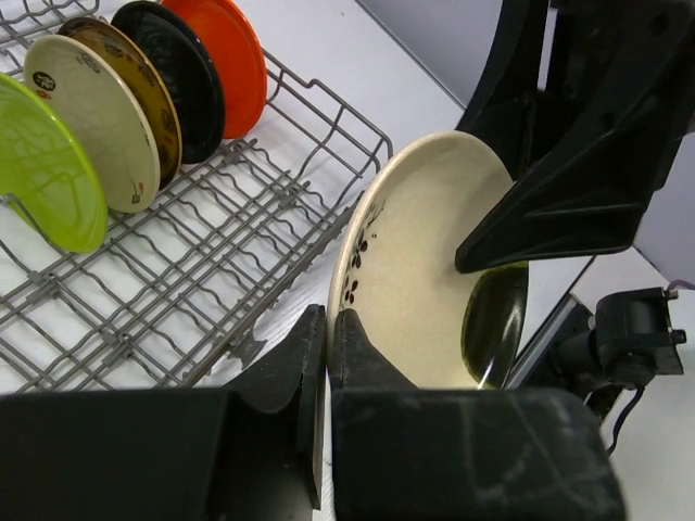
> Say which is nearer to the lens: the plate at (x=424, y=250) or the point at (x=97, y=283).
The plate at (x=424, y=250).
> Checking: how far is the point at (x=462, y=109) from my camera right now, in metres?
0.700 metres.
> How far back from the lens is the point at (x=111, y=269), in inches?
15.1 inches.
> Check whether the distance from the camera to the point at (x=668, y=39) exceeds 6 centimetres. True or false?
True.
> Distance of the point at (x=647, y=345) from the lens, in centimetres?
38.6 centimetres.
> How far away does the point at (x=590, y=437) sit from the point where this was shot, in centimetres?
3.1 centimetres.
